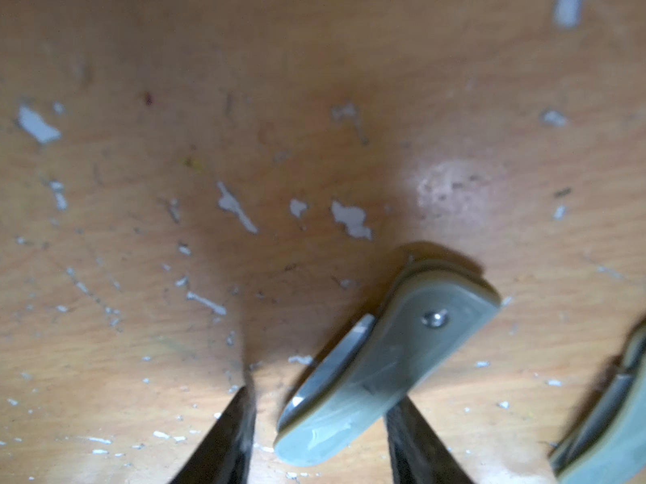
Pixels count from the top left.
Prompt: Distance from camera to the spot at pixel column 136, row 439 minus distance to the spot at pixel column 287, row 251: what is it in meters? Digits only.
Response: 0.057

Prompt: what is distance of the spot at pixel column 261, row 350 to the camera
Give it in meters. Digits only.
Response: 0.082

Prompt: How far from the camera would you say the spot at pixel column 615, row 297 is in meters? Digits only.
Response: 0.070

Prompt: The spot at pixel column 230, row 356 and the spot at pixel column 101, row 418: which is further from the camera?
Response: spot at pixel column 101, row 418

